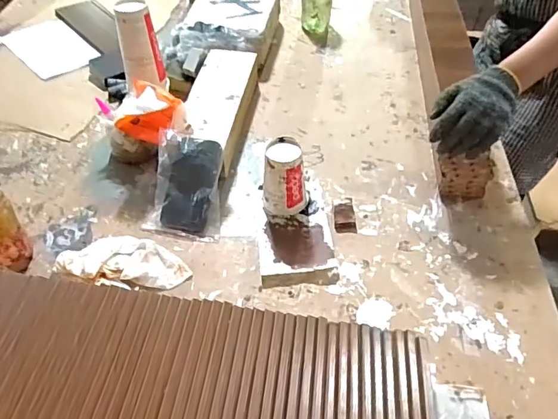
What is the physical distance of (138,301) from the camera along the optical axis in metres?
0.596

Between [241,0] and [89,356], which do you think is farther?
[241,0]

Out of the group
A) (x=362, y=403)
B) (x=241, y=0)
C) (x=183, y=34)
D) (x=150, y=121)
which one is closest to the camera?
(x=362, y=403)

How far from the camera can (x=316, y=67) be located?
121.9cm

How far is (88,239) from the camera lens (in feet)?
2.665

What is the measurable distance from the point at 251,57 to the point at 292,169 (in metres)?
0.451

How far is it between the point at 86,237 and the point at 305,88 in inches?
24.68

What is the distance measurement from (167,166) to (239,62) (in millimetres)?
375

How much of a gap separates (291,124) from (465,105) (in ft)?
1.348

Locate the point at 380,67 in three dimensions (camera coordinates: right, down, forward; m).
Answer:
(0.261, -0.364, 1.211)

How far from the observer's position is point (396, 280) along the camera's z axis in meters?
0.763

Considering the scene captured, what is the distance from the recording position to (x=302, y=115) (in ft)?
3.545

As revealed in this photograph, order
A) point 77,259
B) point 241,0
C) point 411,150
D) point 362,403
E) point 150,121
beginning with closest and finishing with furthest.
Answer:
point 362,403, point 77,259, point 150,121, point 411,150, point 241,0

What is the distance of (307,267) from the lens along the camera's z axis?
2.531 feet

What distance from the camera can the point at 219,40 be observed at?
1.141m

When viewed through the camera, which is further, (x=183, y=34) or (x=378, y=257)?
(x=183, y=34)

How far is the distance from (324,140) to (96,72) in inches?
23.24

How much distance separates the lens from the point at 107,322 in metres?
0.574

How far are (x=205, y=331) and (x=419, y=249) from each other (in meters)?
0.414

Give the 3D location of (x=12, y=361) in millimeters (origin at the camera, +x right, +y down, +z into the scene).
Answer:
(-303, 173, 535)

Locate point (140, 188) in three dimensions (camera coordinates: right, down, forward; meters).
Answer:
(-0.269, -0.041, 0.917)

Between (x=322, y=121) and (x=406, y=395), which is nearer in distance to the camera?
(x=406, y=395)

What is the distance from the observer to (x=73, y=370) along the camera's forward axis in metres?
0.530
